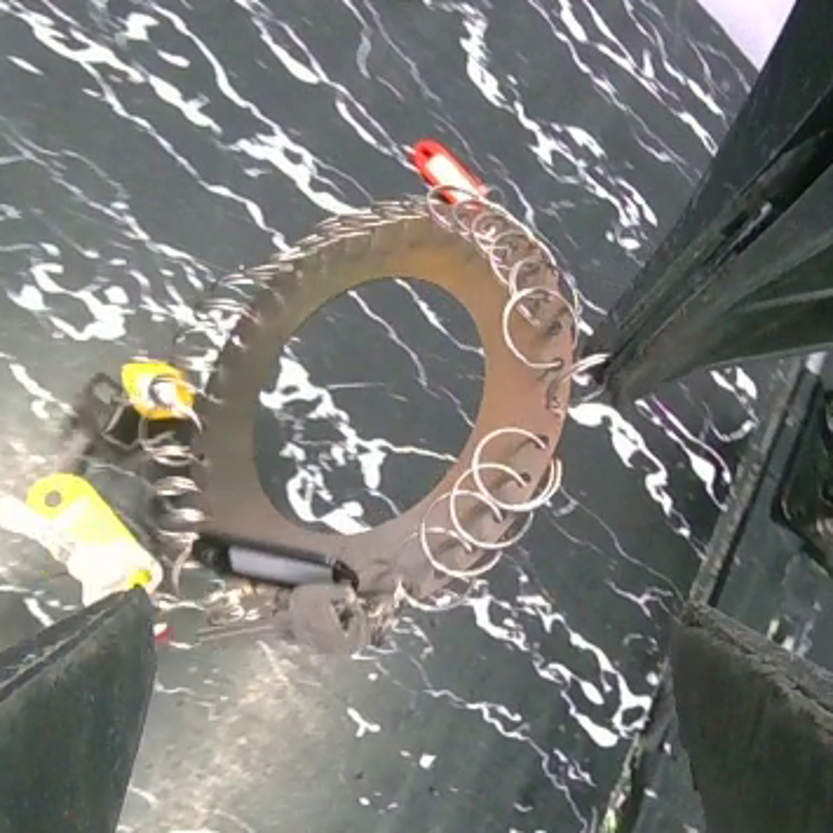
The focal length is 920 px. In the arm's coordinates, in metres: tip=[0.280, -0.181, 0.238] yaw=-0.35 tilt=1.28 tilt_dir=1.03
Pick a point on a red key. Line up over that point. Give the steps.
Red key: at (444, 167)
Spot straight below the gripper: (85, 735)
Error right in the picture ≈ 0.144 m
Error up in the picture ≈ 0.300 m
Picture right, in the arm's axes = (cos(yaw), sin(yaw)) = (cos(-0.35), sin(-0.35)) = (0.939, -0.343)
Picture up, in the arm's axes = (-sin(yaw), cos(yaw)) = (0.343, 0.939)
Move = error right × picture right + error up × picture up = 0.144 × (0.939, -0.343) + 0.300 × (0.343, 0.939) = (0.238, 0.232) m
Goal = tip + move = (0.280, -0.181) + (0.238, 0.232) = (0.518, 0.051) m
Distance to move = √(0.238² + 0.232²) = 0.332 m
Already lined up (within 0.02 m)? 0.332 ≥ 0.02, so no
